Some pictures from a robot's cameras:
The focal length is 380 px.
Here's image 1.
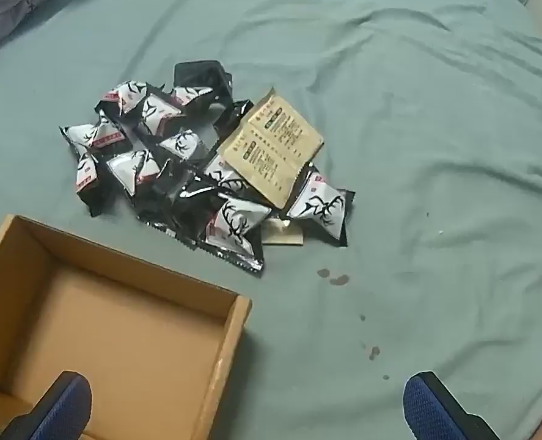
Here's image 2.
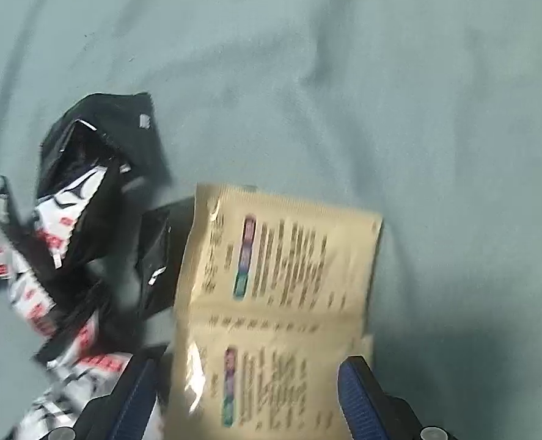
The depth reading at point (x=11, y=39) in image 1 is 42 cm.
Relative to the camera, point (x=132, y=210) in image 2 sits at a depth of 15 cm.
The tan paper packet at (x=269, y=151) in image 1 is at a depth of 32 cm.
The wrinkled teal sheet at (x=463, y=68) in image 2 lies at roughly 14 cm from the camera.
